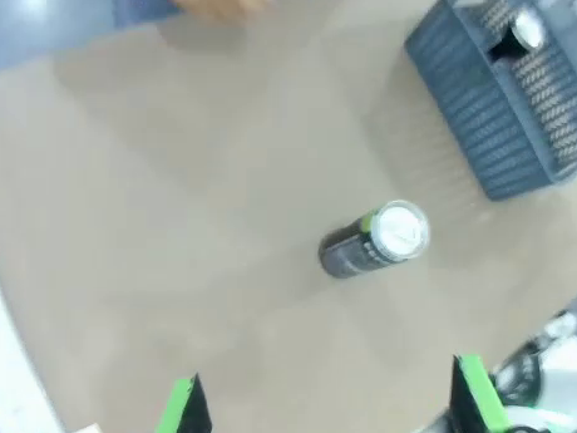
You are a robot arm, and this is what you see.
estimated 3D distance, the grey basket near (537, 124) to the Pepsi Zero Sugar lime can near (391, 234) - 46.7 cm
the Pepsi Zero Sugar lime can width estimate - 5.1 cm
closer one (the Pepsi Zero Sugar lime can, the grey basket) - the Pepsi Zero Sugar lime can
